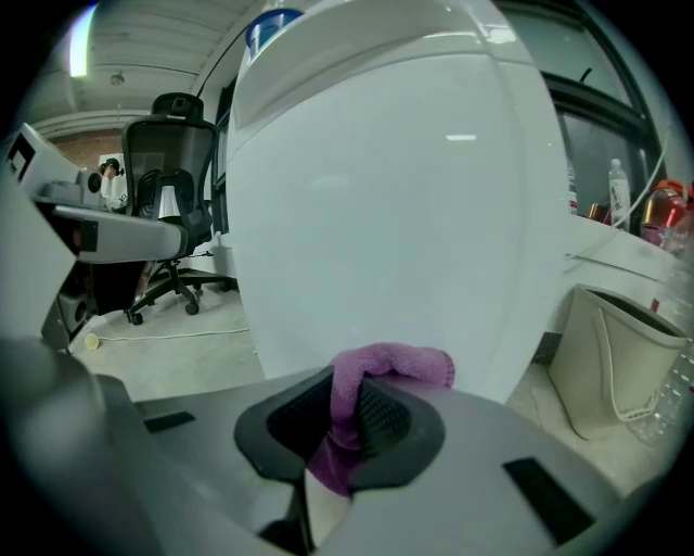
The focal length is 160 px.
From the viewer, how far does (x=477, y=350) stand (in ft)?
0.218

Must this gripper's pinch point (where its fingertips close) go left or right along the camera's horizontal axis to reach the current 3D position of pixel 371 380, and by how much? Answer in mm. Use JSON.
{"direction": "right", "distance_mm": 20}

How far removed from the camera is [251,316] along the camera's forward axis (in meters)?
0.186

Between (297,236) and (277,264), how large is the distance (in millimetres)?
35

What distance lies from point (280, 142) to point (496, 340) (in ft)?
0.608

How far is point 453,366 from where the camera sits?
2.92 inches

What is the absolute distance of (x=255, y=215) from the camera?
13.0 centimetres

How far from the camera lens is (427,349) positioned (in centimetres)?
7.8

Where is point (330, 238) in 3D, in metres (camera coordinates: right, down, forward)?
(-0.010, -0.027, 0.095)

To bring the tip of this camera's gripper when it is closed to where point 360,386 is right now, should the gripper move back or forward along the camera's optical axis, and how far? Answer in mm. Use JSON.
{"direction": "back", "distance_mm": 21}

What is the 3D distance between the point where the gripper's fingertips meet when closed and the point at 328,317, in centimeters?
3.1

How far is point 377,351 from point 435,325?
35 mm

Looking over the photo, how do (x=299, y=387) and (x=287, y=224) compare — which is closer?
(x=299, y=387)

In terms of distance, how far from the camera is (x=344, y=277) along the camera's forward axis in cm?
9.7

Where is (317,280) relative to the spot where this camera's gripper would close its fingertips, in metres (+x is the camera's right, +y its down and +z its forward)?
(-0.014, -0.056, 0.003)

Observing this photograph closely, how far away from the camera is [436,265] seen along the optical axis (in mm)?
69

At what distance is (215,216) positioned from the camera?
1.539m

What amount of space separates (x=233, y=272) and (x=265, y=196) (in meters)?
1.030

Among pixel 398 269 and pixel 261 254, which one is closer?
pixel 398 269

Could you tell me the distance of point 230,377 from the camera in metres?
0.321

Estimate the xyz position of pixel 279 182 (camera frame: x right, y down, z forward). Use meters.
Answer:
(-0.051, -0.076, 0.106)

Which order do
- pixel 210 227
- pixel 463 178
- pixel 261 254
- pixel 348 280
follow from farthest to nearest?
pixel 210 227
pixel 261 254
pixel 348 280
pixel 463 178

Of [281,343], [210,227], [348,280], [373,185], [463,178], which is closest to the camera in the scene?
[463,178]

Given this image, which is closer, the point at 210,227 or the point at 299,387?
the point at 299,387

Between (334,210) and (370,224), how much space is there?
0.078 feet

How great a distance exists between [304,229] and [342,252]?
0.109 ft

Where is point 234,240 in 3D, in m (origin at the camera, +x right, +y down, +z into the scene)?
(-0.130, -0.051, 0.164)
